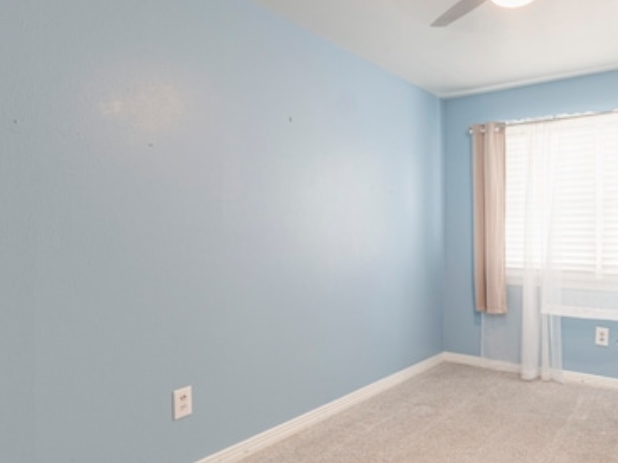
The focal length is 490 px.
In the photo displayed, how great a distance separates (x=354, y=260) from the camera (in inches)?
128

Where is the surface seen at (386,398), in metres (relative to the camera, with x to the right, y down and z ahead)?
(0.55, 1.15, 3.29)

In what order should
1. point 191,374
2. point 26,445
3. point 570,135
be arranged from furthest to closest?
1. point 570,135
2. point 191,374
3. point 26,445

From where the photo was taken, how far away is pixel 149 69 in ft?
7.29

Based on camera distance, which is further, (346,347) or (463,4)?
(346,347)

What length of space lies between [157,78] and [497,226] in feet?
8.82

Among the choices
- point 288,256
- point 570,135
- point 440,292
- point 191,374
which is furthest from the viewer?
point 440,292

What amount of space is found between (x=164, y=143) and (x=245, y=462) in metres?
1.57

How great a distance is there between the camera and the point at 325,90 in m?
3.06

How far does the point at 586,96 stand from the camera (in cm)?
336

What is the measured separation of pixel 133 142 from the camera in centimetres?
217

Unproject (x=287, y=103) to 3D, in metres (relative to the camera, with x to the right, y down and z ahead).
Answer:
(-0.10, -0.71, 2.81)

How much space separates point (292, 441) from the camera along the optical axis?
269 cm

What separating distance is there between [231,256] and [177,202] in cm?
38

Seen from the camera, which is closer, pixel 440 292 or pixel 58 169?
pixel 58 169

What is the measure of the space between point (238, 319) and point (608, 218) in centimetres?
263

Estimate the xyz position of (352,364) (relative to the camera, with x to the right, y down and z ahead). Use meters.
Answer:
(0.31, 0.89, 3.23)

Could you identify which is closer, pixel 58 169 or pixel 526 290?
pixel 58 169

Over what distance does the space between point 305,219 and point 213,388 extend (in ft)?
3.43

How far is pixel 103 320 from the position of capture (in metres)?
2.06

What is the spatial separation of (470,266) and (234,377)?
233cm

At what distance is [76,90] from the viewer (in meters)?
2.01

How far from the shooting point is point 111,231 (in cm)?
209
